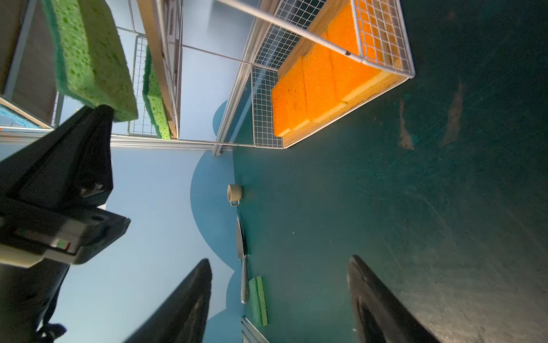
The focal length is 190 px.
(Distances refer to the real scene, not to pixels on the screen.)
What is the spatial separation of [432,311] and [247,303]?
700 millimetres

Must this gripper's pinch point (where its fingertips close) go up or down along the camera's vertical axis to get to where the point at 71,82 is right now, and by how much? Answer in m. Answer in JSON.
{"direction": "up", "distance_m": 0.102}

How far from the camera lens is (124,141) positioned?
842 millimetres

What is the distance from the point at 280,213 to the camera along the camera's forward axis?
19.36 inches

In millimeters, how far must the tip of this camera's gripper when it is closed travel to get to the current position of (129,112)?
183

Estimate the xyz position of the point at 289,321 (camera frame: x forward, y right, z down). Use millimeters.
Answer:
(441, 36, 342)

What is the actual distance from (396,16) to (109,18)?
291 mm

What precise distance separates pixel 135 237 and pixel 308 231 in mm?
747

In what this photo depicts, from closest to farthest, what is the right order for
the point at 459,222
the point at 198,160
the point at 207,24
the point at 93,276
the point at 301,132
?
the point at 459,222
the point at 301,132
the point at 207,24
the point at 93,276
the point at 198,160

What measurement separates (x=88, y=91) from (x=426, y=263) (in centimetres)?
33.1

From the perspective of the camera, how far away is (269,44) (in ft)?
1.52

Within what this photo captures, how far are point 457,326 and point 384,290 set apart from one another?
188 mm

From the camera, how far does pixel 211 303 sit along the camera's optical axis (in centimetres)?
79.8

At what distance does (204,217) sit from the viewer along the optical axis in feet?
2.91

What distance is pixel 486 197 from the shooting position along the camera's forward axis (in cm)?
15.9

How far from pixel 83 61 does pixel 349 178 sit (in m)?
0.30

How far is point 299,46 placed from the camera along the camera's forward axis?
1.342 ft

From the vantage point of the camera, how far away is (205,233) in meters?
0.87

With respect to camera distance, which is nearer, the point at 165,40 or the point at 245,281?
the point at 165,40

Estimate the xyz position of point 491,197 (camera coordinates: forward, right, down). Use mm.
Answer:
(156, 177, 27)

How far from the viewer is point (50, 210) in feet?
0.45

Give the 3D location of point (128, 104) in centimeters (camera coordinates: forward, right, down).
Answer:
(17.6, -13.4, -4.9)

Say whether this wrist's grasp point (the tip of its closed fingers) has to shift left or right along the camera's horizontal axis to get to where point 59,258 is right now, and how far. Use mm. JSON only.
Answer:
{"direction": "left", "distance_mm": 154}

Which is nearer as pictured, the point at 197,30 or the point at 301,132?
the point at 301,132

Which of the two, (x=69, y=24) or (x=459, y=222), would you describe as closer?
(x=69, y=24)

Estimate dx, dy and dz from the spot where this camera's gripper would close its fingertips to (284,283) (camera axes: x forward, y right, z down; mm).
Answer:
(369, 26, 224)

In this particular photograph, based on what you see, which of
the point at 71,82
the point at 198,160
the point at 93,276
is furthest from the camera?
the point at 198,160
